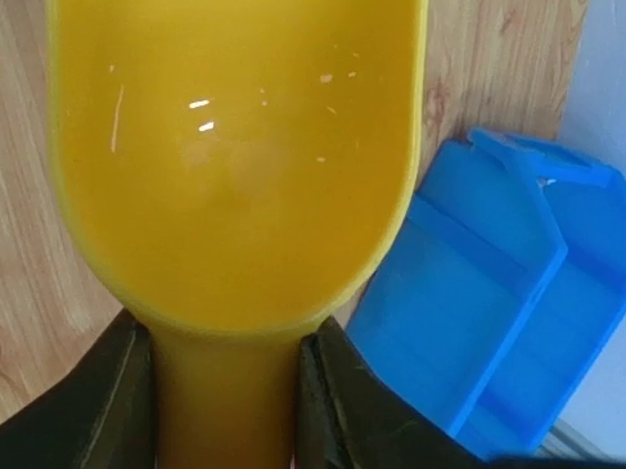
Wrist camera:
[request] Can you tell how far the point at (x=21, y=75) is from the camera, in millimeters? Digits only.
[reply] 318
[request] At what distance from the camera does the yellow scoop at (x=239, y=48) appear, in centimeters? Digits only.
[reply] 12.4
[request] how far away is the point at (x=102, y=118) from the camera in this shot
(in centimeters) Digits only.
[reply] 12.0
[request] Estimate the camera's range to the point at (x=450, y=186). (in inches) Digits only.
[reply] 21.7
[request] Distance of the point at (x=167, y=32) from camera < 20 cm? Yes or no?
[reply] Yes
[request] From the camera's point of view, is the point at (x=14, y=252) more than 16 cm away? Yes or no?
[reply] Yes
